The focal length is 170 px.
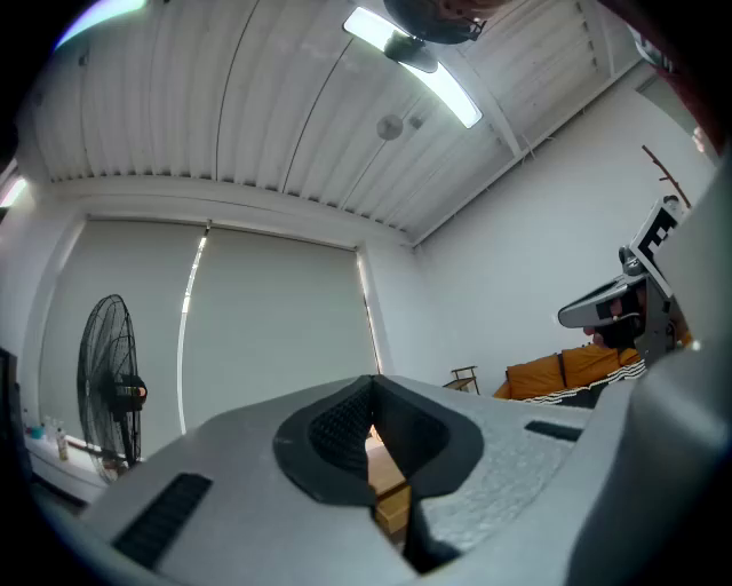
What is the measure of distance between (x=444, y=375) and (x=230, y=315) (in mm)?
2342

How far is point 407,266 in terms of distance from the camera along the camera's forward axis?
2.511m

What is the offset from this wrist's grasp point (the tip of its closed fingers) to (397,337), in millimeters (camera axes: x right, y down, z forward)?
(273, 439, 1663)

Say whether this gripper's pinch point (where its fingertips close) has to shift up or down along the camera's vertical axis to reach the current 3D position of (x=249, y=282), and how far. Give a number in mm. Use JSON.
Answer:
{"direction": "up", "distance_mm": 129}

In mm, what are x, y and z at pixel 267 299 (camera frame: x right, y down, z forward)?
(-914, 76, 1379)

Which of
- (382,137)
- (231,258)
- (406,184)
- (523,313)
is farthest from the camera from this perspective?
(406,184)

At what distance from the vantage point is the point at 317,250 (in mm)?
1938

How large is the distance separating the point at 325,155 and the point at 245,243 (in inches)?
45.54

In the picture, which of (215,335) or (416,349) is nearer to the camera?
(215,335)

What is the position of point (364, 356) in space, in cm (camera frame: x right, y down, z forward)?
(-6.8, 67.4, 168.9)

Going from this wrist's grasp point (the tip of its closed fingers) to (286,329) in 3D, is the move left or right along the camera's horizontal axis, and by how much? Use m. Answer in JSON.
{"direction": "left", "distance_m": 0.732}

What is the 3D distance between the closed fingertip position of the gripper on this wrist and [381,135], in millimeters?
1464

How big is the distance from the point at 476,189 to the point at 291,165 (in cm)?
217.2

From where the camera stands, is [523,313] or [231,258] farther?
[523,313]

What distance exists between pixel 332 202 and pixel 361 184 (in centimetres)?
40.9

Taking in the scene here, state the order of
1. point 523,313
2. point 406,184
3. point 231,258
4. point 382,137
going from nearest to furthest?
point 382,137 → point 231,258 → point 523,313 → point 406,184

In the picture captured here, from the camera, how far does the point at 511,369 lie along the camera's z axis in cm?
143.7

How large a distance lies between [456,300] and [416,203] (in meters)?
1.436

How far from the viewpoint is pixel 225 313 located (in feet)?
3.690

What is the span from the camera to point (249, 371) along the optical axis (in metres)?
1.061

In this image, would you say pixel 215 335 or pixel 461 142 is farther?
pixel 461 142

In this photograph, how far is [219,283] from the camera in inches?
46.13

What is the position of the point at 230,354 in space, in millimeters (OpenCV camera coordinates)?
(-1046, 474, 1029)

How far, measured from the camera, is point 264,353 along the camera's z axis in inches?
46.66

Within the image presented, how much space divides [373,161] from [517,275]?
2.003 meters

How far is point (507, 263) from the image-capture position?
5.566ft

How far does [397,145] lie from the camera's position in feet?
4.598
